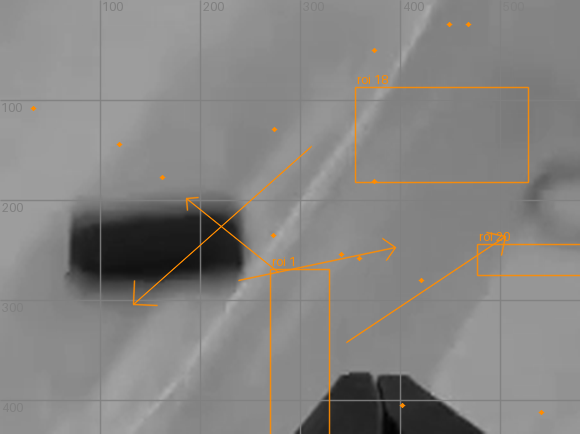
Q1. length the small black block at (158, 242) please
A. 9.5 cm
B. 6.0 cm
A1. B. 6.0 cm

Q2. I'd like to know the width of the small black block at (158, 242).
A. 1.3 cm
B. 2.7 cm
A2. B. 2.7 cm

